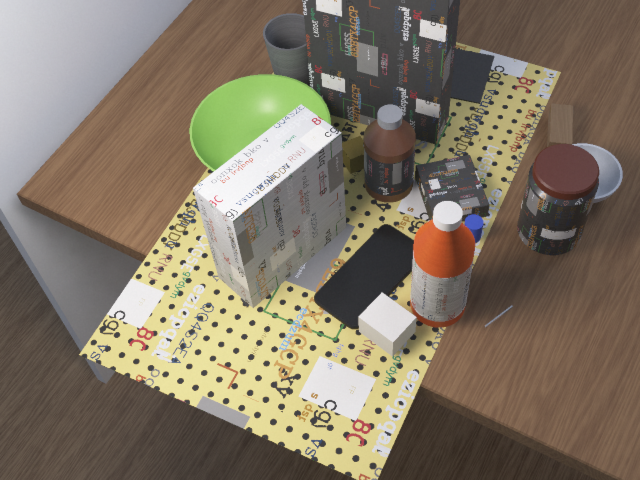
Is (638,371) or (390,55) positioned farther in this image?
(390,55)

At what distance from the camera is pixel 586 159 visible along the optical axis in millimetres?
1024

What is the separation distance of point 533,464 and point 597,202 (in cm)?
65.3

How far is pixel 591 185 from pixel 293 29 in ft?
1.59

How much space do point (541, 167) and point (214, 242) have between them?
389 millimetres

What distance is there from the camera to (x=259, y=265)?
1032mm

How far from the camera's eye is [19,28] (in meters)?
1.15

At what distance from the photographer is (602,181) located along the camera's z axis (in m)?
1.16

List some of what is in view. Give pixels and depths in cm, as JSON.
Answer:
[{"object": "bottle", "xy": [389, 156], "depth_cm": 108.6}]

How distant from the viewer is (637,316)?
105.3cm

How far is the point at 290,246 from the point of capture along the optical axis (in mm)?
1061

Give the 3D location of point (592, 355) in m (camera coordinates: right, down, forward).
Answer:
(0.317, 0.134, 1.028)

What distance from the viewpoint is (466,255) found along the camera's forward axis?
3.112 feet

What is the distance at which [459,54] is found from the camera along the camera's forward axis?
1306mm

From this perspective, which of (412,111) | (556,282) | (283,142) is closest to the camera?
(283,142)

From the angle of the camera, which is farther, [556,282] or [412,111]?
[412,111]

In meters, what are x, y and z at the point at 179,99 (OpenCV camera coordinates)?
(-0.205, -0.205, 1.291)

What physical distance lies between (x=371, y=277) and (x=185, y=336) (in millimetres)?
238
